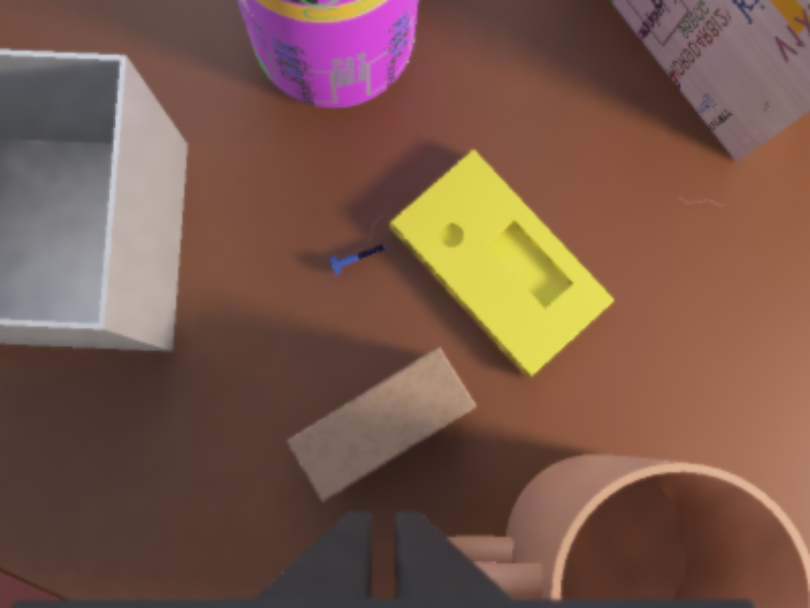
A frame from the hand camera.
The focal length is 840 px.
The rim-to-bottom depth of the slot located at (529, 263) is 0.6cm.
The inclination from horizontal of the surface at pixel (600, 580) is 0°.
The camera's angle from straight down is 8°.
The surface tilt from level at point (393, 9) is 90°.
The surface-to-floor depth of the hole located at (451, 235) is 0.3cm.
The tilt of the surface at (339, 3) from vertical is 0°.
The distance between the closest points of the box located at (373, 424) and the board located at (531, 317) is 2.2cm.
